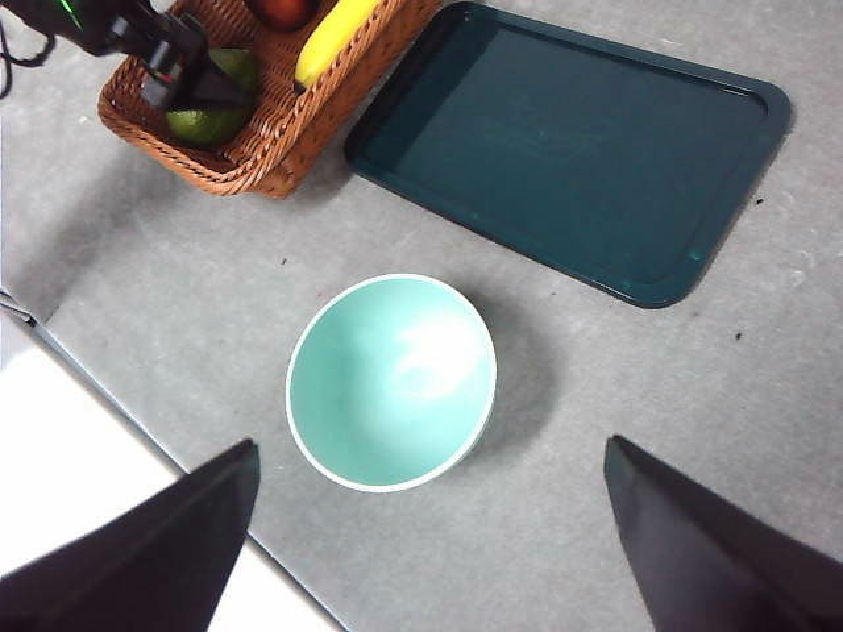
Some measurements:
How far should the hand move laterally to line up with the tray near 607,158?

right by 11.3 cm

From the fingertips, how far forward (along the gripper axis) is the tray near 607,158?

29.1 cm

What is the fingertip distance to the teal bowl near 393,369?

25.7 cm

How should I move — left/right, up/down — so the gripper aims at the banana?

left by 7.3 cm, up by 11.1 cm

In the gripper's own coordinates, how far up or down is the tray near 607,158 from its approach axis?

up by 2.7 cm

If the end effector travels 60 cm straight along where it's pointed, does it stop short of the banana? Yes or no?

no

